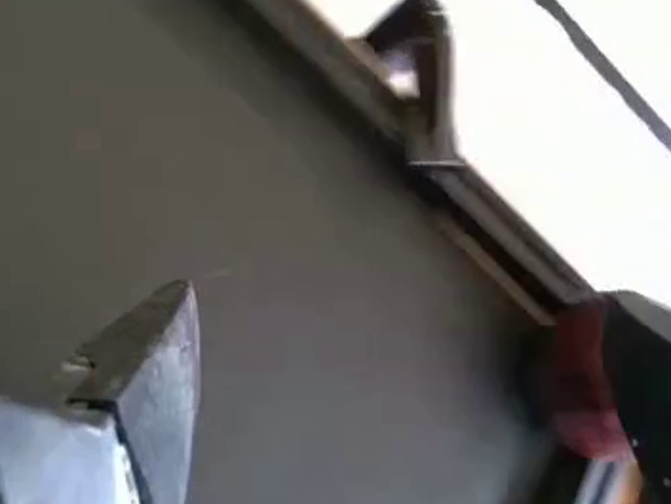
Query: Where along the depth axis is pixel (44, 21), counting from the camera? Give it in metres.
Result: Depth: 0.227 metres.
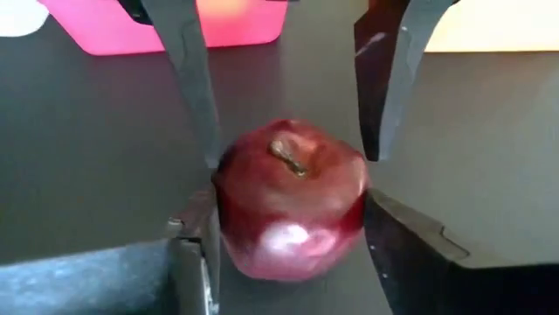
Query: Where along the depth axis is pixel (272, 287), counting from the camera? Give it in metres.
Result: Depth: 0.155 metres.
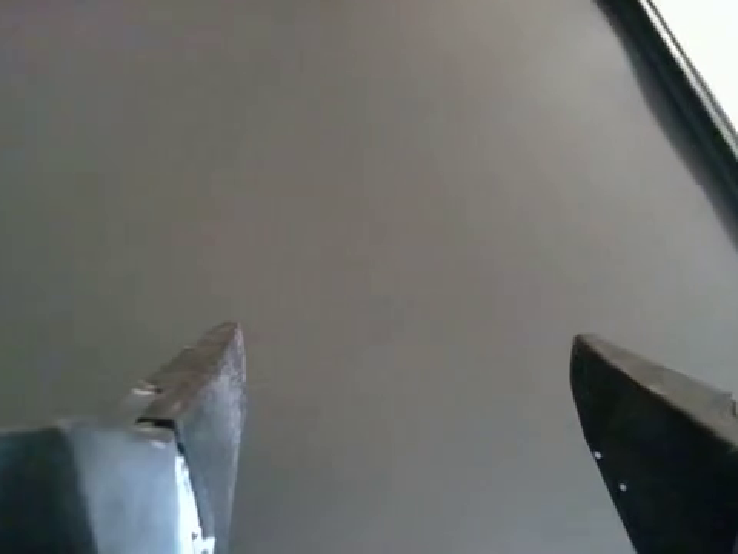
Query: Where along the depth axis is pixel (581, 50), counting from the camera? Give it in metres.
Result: Depth: 0.346 metres.
